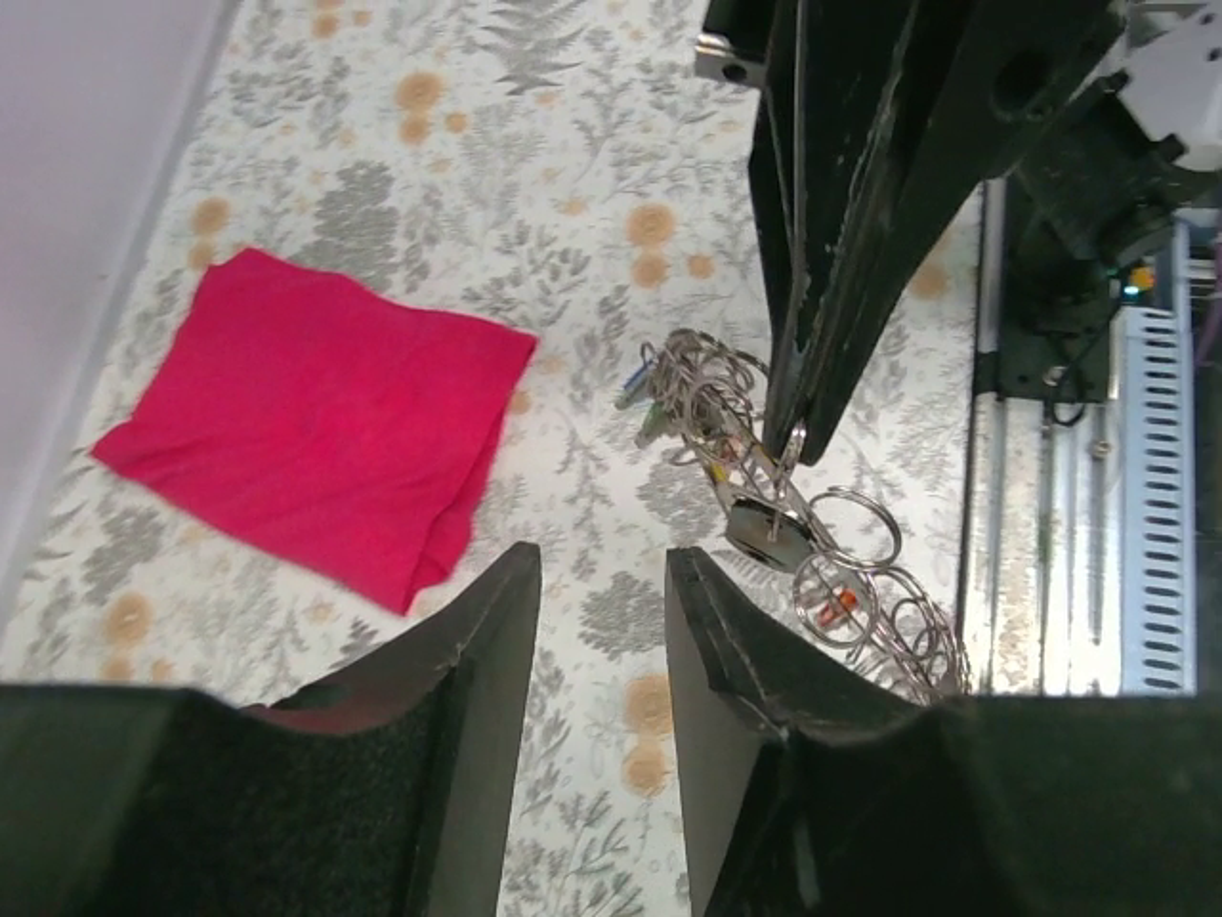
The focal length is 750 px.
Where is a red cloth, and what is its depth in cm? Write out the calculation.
Location: (316, 415)
Endpoints: (257, 545), (374, 294)
Span in the image = sqrt((374 - 257)^2 + (545 - 294)^2) = 277 px
True span: about 21.4 cm
Depth = focal length * true span / span in the image = 750 * 21.4 / 277 = 57.9 cm
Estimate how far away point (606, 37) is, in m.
0.643
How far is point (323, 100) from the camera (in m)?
0.681
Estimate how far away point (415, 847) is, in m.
0.065
